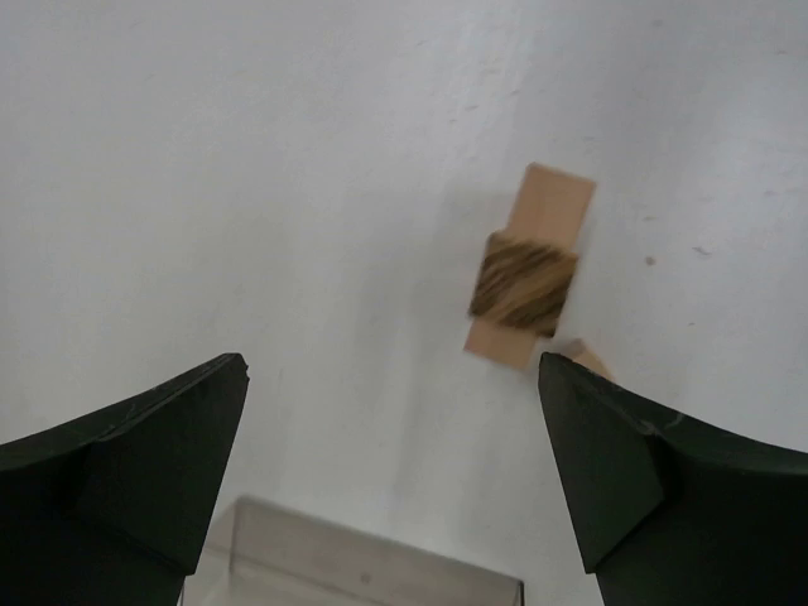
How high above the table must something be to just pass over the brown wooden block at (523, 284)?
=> 0.148 metres
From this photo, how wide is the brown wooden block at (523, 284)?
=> 0.029 metres
